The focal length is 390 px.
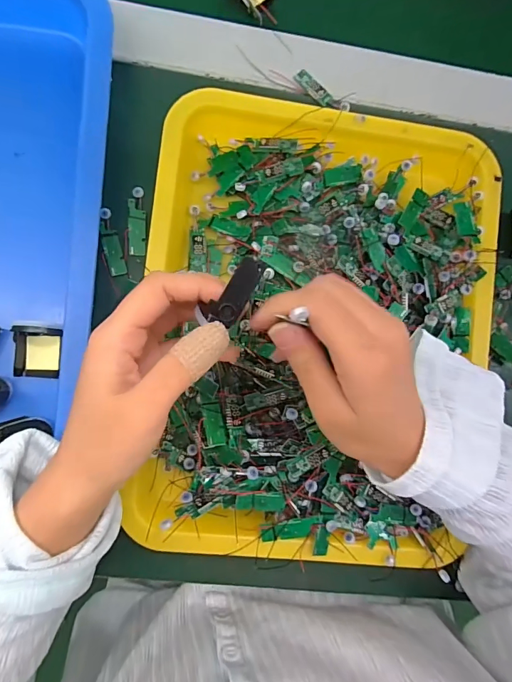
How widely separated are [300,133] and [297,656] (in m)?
0.356

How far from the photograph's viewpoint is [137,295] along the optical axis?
0.594ft

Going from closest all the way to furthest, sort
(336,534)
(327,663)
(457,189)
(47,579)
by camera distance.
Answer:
(47,579) → (327,663) → (336,534) → (457,189)

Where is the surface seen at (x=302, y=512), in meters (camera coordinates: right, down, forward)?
(0.032, 0.120, 0.278)

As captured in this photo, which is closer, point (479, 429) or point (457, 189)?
point (479, 429)

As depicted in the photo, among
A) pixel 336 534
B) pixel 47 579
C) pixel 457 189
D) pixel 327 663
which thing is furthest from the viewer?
pixel 457 189

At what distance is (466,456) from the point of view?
8.77 inches

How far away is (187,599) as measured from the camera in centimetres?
29.6

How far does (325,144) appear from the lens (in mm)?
308

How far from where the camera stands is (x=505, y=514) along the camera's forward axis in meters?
0.238

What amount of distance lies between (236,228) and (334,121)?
10.7 centimetres

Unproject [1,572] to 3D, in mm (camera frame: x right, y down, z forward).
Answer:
(-119, 108, 181)

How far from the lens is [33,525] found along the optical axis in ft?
0.604

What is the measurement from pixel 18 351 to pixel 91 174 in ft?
0.445

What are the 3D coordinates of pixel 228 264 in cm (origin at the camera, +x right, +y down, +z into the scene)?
(-2.2, -6.0, 30.8)

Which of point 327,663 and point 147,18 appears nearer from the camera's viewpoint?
point 327,663

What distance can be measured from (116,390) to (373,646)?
22.3cm

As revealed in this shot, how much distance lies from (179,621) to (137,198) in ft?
1.033

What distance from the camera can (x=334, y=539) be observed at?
28.4cm

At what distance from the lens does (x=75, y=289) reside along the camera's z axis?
10.26 inches

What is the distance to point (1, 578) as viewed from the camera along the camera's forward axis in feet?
0.589

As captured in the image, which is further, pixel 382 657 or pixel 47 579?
pixel 382 657

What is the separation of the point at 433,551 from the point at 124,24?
0.456 m
